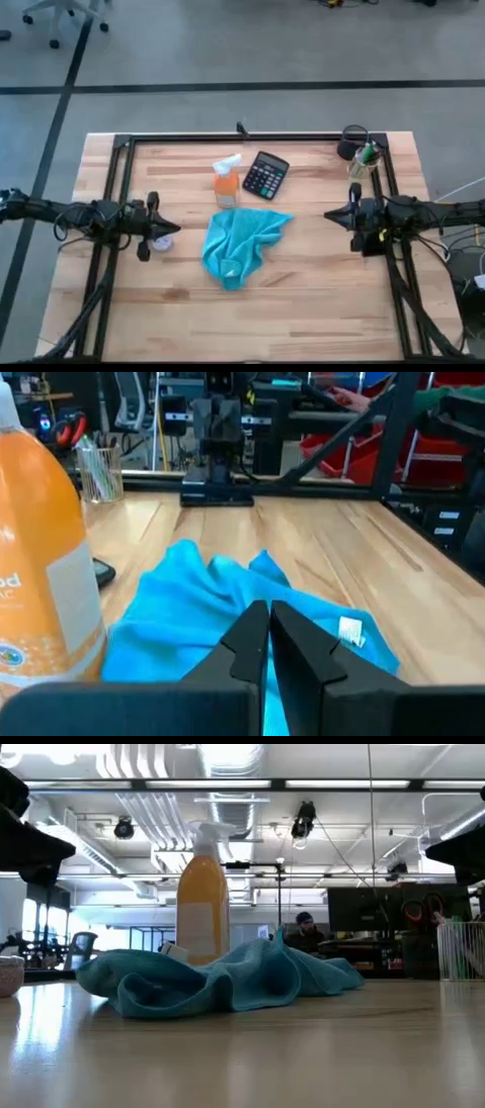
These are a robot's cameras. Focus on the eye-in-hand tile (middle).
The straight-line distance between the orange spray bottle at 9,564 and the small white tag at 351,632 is 255 millimeters.
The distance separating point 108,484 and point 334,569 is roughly 488 millimeters.
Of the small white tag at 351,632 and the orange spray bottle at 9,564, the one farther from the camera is the small white tag.
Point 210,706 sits 35 millimeters from the camera.
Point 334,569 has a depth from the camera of 422 millimeters.
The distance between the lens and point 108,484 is 665 millimeters.
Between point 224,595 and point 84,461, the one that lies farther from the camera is point 84,461.
